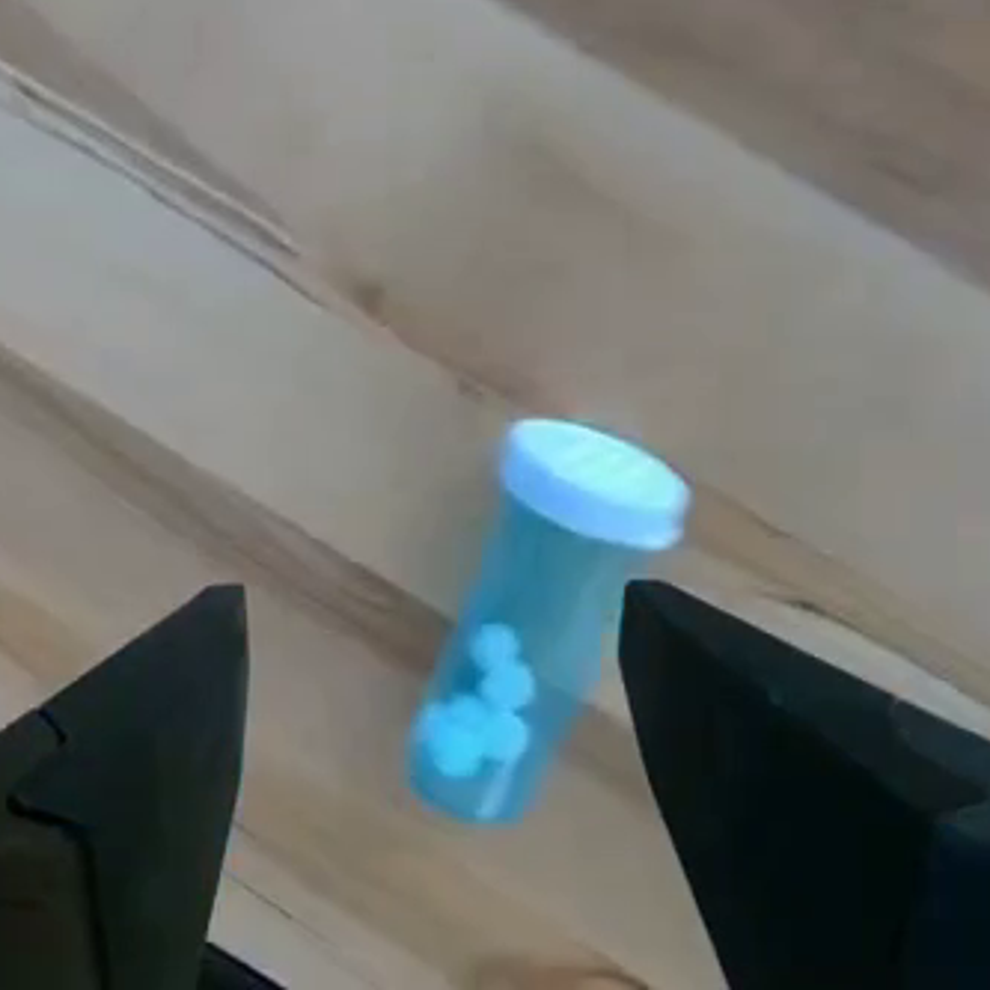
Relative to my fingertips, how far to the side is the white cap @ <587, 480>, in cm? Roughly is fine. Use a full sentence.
Laterally, the white cap @ <587, 480> lies away from the gripper tips by 2 cm to the right.

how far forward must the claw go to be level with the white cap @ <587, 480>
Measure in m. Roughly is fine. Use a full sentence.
The forward distance from the fingertips along the gripper's axis to the white cap @ <587, 480> is 0.03 m.

